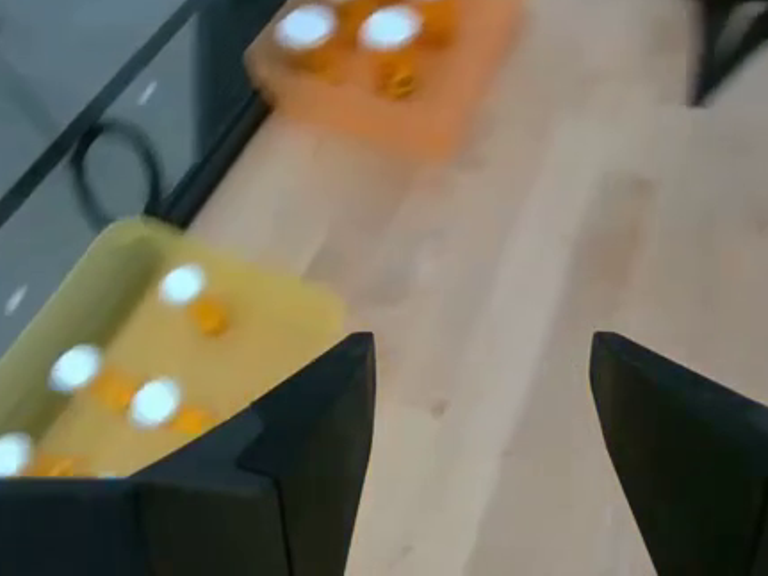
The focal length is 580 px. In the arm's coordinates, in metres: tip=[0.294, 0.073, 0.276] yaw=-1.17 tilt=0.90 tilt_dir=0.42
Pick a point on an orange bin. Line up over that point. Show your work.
Orange bin: pixel (416, 123)
Where the gripper would land: (463, 532)
Gap right in the image ≈ -0.031 m
Gap up in the image ≈ 0.293 m
Image right, in the arm's axes = (cos(yaw), sin(yaw)) = (cos(-1.17), sin(-1.17)) = (0.390, -0.921)
Image up, in the arm's axes = (-sin(yaw), cos(yaw)) = (0.921, 0.390)
Move = gap right × image right + gap up × image up = -0.031 × (0.390, -0.921) + 0.293 × (0.921, 0.390) = (0.258, 0.143) m
Goal = tip + move = (0.294, 0.073) + (0.258, 0.143) = (0.552, 0.216) m
Length of the move = √(0.258² + 0.143²) = 0.295 m
Lined up before moving (within 0.02 m)? 0.295 ≥ 0.02, so no
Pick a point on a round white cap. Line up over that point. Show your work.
Round white cap: pixel (4, 459)
Where the gripper would land: (463, 532)
Gap right in the image ≈ -0.260 m
Gap up in the image ≈ 0.032 m
Image right, in the arm's axes = (cos(yaw), sin(yaw)) = (cos(-1.17), sin(-1.17)) = (0.390, -0.921)
Image up, in the arm's axes = (-sin(yaw), cos(yaw)) = (0.921, 0.390)
Move = gap right × image right + gap up × image up = -0.260 × (0.390, -0.921) + 0.032 × (0.921, 0.390) = (-0.072, 0.252) m
Goal = tip + move = (0.294, 0.073) + (-0.072, 0.252) = (0.222, 0.325) m
Length of the move = √((-0.072)² + 0.252²) = 0.262 m
Lined up before moving (within 0.02 m)? 0.262 ≥ 0.02, so no
